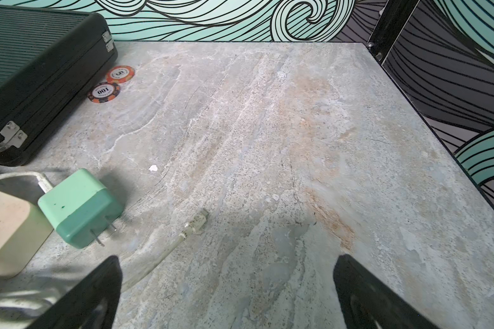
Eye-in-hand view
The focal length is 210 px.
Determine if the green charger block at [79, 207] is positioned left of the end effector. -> yes
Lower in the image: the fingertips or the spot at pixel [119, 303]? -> the spot at pixel [119, 303]
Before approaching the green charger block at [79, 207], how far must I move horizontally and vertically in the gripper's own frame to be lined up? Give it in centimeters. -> left: 11.4 cm; down: 2.6 cm
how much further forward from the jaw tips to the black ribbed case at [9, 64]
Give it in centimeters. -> about 15.9 cm
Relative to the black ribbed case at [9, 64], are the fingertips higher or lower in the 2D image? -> lower
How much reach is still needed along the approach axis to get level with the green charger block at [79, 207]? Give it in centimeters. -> about 6.6 cm
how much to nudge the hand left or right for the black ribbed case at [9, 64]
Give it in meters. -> left: 0.215 m
